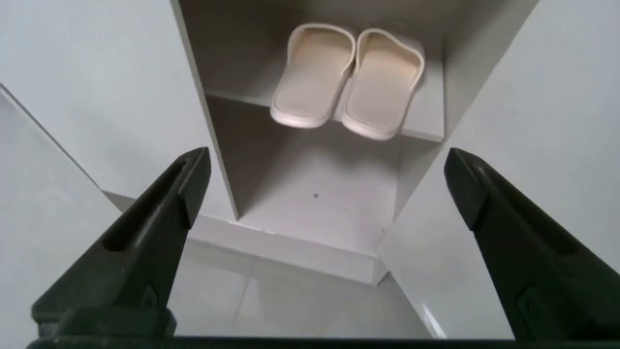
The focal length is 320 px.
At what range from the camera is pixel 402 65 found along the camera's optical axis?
41.8 centimetres

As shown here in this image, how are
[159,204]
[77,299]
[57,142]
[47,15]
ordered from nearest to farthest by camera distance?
[77,299] → [159,204] → [47,15] → [57,142]

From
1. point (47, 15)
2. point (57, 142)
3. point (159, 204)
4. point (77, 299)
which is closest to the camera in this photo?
point (77, 299)

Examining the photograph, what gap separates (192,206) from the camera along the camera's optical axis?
10.9 centimetres

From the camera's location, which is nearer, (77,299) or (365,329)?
(77,299)

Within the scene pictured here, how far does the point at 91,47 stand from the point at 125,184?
29.1 cm

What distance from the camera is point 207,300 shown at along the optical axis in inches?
25.01

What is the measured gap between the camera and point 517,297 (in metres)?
0.086

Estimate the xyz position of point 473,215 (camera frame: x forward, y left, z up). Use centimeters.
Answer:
(10.9, -5.8, -1.5)

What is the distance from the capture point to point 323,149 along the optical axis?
64.2 cm

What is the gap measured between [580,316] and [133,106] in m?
0.410

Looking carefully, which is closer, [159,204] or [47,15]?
[159,204]

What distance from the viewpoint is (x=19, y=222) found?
2.319 ft

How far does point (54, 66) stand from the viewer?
341 mm

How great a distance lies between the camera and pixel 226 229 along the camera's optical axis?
0.686 m

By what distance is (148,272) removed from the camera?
0.269 ft

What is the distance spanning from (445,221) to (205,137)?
29.4 cm

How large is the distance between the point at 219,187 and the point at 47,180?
1.904 feet

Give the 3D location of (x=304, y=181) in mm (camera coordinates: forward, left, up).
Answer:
(604, 5, -16)

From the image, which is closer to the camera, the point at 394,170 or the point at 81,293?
the point at 81,293

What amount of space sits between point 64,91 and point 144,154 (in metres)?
0.118

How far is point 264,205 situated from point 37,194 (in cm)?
58.8

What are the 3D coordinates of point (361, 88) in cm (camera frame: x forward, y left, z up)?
(39.8, -6.9, 10.7)
